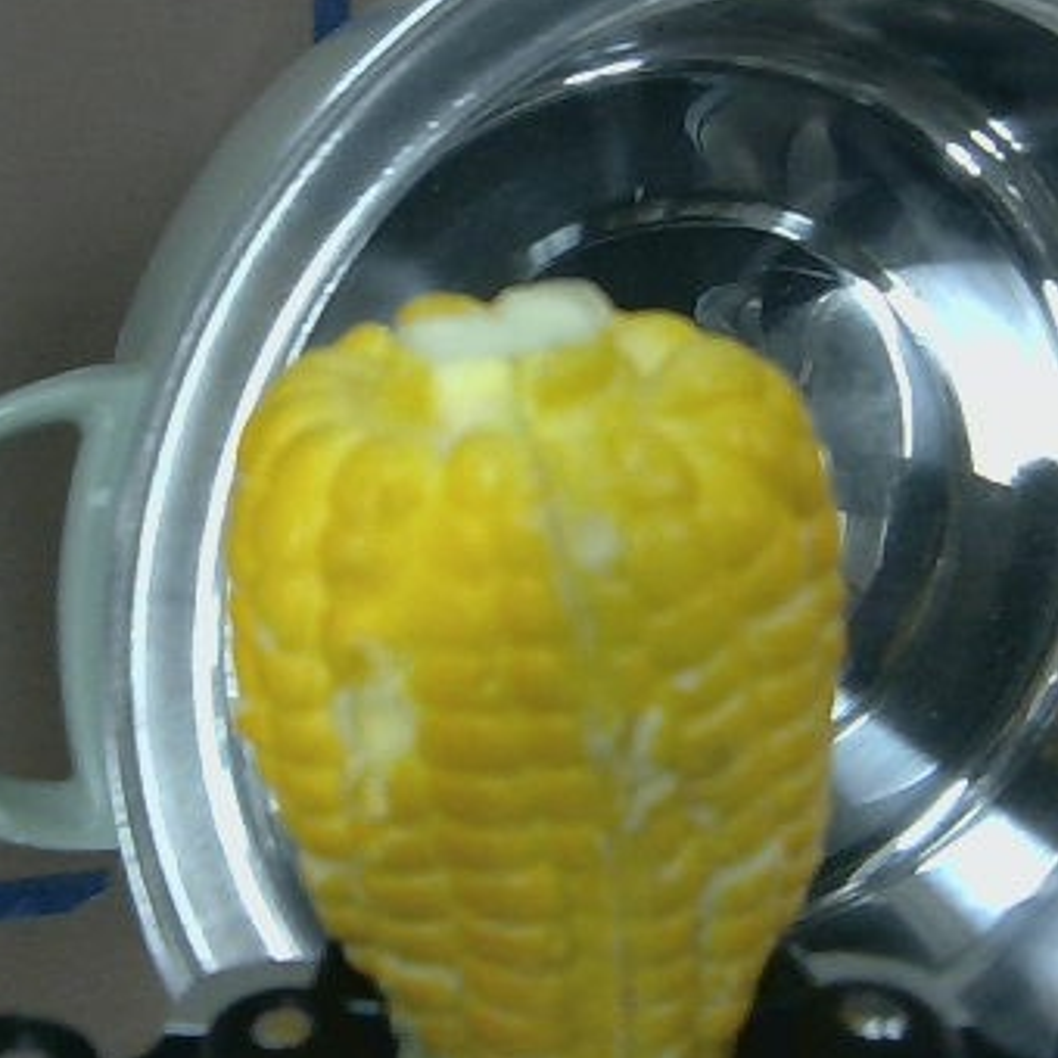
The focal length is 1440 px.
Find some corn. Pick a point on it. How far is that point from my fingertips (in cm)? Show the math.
Where the fingertips would meet: pixel (534, 900), depth ~ 16.0 cm
Corn: pixel (533, 602), depth ~ 9.9 cm
Ahead = object depth - fingertip depth = 9.9 - 16.0 = -6.1 cm
Right of the fingertips ~ -0.5 cm
Down from the fingertips ~ -4.2 cm
Straight-line distance = sqrt(ahead**2 + right**2 + down**2) = sqrt((-6.1)**2 + (-0.5)**2 + (-4.2)**2) = 7.4 cm
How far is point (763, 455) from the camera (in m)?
0.105
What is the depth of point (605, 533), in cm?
10.0
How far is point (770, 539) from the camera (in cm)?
10.4
